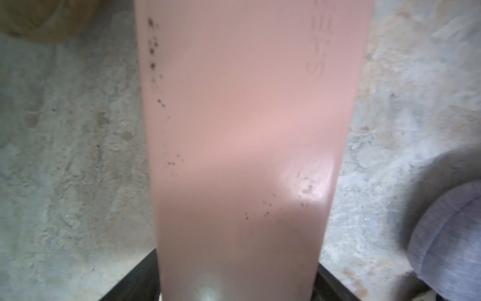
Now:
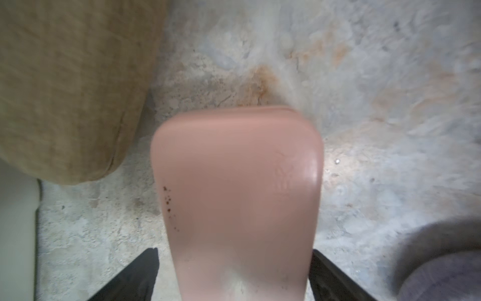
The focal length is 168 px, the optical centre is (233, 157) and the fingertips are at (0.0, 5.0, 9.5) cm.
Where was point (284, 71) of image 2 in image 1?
out of view
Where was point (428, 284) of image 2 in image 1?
[449, 213]
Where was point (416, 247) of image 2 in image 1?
[427, 184]
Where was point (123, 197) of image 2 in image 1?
[79, 111]
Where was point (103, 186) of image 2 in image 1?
[49, 90]
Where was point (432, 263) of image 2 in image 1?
[450, 193]
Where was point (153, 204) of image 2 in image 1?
[124, 122]
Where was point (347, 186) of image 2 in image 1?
[366, 102]
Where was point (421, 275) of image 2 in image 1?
[440, 207]
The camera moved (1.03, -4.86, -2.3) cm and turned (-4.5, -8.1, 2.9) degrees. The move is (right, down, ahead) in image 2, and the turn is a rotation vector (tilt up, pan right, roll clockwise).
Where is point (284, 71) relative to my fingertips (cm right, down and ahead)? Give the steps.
Match in image 1: out of view, so can't triangulate
Depth by eye ~ 7.5 cm
Right of the camera ~ 2.3 cm
Down from the camera ~ -3.6 cm
Offset = (right, down, depth) - fingertips = (2.3, -3.6, 7.5) - (0.0, 5.0, 9.5) = (2.3, -8.6, -2.0) cm
Between the fingers? no
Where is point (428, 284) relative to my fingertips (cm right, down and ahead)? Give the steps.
Match in image 1: (449, 213)
Lens distortion: small
With the camera's turn undone = (449, 213) rotated by (4.5, 8.1, -2.9) degrees = (523, 196)
Shift in x = 523 - 428 = 95 px
Pixels from centre = 523 - 233 = 290 px
Depth = (focal length * move right - pixels from centre * move ahead) / shift = (168 * 1.03 - 290 * (-2.3)) / 95 = (173.04 - (-667)) / 95 = 840.04 / 95 = 8.8 cm
Right of the camera ~ 10.3 cm
Down from the camera ~ 6.2 cm
Offset = (right, down, depth) - fingertips = (10.3, 6.2, 8.8) - (0.0, 5.0, 9.5) = (10.3, 1.2, -0.7) cm
Between the fingers? no
